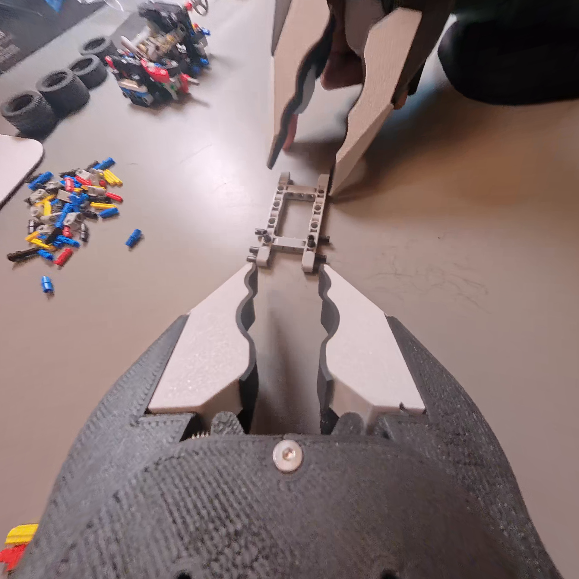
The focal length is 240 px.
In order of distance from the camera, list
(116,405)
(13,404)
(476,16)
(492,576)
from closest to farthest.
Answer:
(492,576) < (116,405) < (13,404) < (476,16)

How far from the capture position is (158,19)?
0.256 meters

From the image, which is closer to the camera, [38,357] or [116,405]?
[116,405]

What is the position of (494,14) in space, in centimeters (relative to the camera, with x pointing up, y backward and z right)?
(21.0, -18.5, 15.6)

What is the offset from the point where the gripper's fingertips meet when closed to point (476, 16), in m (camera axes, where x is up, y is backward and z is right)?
(0.197, -0.036, 0.145)

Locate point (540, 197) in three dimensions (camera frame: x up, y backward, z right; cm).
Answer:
(6.6, -17.5, 18.0)

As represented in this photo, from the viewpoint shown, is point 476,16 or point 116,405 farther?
point 476,16

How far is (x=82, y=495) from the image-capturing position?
47 millimetres

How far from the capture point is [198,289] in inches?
6.94

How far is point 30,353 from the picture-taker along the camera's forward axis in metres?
0.170

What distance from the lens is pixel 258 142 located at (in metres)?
0.228

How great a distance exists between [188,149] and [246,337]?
0.755 feet

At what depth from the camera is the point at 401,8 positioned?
13.5cm

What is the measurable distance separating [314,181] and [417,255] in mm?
102

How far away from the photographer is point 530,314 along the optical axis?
146mm

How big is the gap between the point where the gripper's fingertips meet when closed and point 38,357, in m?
0.185

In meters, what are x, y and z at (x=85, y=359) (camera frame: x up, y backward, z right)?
(-0.047, -0.164, -0.138)

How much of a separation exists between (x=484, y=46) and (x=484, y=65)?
2.1 cm

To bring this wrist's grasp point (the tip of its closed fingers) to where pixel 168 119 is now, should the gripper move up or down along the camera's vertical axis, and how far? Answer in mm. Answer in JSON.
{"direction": "up", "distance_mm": 164}

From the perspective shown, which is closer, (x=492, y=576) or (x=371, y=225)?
(x=492, y=576)

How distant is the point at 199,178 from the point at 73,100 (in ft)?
0.668

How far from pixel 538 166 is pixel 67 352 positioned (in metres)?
0.370

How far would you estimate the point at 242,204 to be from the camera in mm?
202

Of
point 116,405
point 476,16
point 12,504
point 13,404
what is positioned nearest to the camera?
point 116,405

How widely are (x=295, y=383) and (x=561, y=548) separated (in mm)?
136

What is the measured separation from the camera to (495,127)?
0.204m

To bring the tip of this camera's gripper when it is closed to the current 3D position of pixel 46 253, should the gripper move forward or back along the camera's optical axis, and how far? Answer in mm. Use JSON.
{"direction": "forward", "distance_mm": 44}
